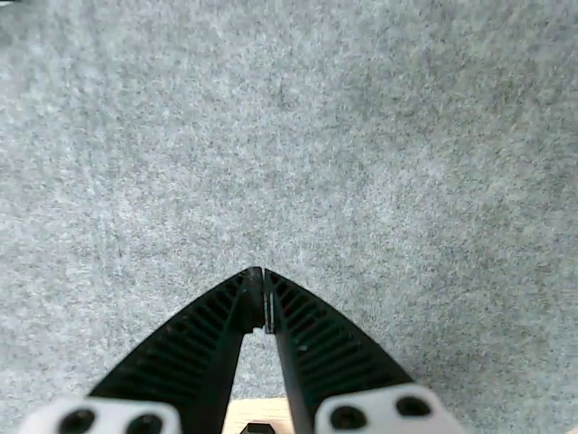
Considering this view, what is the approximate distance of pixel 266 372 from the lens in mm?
238

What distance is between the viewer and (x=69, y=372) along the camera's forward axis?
0.24 meters

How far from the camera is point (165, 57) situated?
0.19 metres

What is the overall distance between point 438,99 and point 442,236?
0.07 metres

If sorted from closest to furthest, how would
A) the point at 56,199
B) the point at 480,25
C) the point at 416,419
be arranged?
the point at 416,419
the point at 480,25
the point at 56,199

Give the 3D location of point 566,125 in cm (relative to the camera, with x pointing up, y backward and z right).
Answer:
(4.0, -18.6, 13.0)

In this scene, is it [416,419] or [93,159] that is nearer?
[416,419]

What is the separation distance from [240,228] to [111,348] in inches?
4.23

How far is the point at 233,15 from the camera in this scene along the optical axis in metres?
0.18

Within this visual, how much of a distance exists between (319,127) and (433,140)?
5.3cm

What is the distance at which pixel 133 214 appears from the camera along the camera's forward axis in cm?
21.1

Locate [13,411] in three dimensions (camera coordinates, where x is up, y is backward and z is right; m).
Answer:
(-0.124, -0.258, -0.167)

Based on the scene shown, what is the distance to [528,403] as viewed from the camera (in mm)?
238

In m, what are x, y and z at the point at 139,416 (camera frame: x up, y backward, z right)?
(-0.036, -0.073, -0.025)

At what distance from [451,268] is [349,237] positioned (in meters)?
0.06

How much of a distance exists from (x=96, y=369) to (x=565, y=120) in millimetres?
278

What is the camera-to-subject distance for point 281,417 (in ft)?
0.81

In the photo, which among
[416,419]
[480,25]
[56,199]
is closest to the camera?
[416,419]

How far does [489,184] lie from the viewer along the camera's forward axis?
0.20 meters

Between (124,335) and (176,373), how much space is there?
0.17m

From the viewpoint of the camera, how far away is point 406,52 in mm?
180

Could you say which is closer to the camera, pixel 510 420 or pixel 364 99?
pixel 364 99

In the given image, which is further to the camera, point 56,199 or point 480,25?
point 56,199
